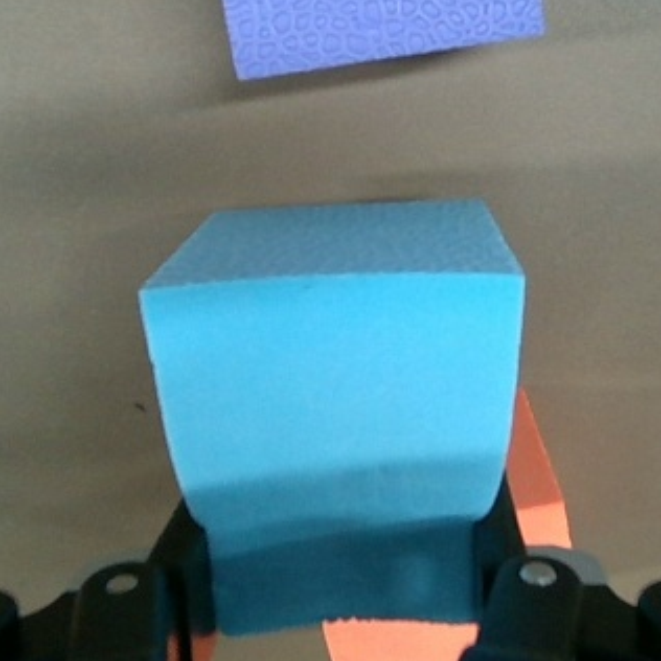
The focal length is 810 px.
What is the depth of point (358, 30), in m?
0.146
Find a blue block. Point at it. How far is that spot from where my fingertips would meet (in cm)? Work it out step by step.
Where the fingertips would meet: pixel (351, 511), depth ≈ 16.4 cm
Blue block: pixel (337, 344), depth ≈ 12.6 cm
Ahead = object depth − fingertip depth = 12.6 − 16.4 = -3.8 cm
Right of the fingertips ≈ 0.0 cm
Down from the fingertips ≈ -4.0 cm
Distance = √(ahead² + right² + down²) = √((-3.8)² + 0.0² + (-4.0)²) = 5.5 cm
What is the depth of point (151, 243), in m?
0.221
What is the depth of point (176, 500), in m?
0.243
